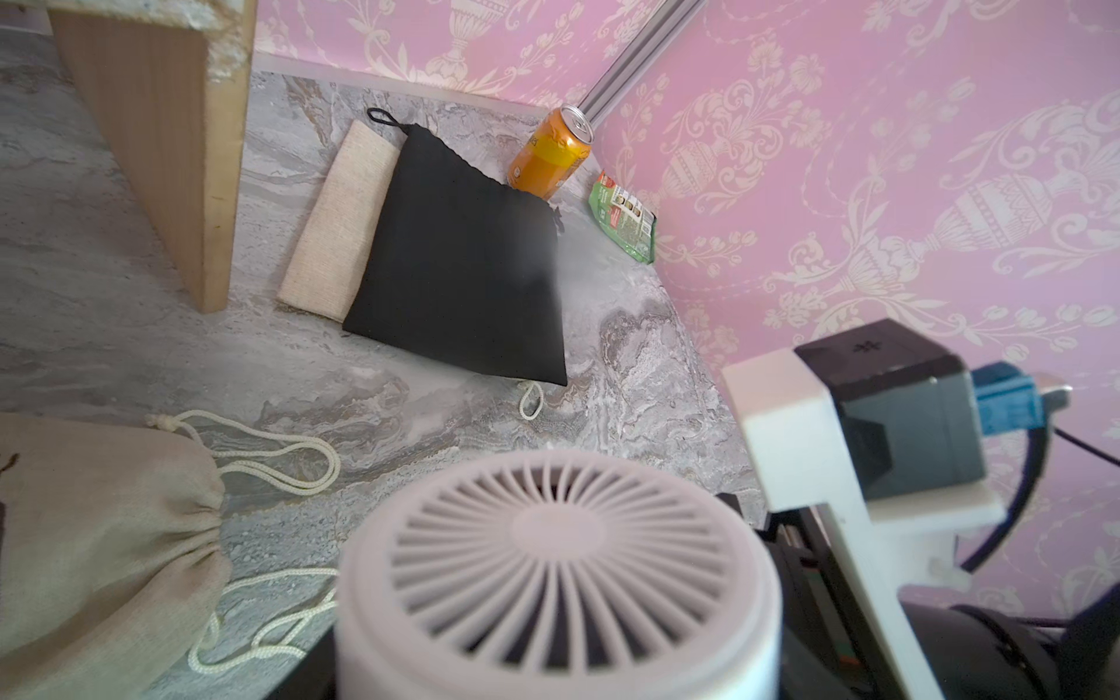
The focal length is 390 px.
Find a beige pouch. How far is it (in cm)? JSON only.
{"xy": [321, 283], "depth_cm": 31.5}
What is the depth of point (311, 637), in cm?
7.3
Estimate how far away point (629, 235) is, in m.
0.657
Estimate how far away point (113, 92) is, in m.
0.222
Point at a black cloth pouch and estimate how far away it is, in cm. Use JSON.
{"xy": [457, 297], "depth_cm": 38.3}
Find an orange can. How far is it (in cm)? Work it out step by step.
Pixel: (557, 149)
Edge pixels: (530, 136), (575, 171)
Span in pixels = sqrt((575 - 530)**2 + (171 - 136)**2) = 57 px
Physical span ~ 6.5 cm
Distance from the camera = focal length * physical span / span in pixels = 390 * 6.5 / 57 = 44.5 cm
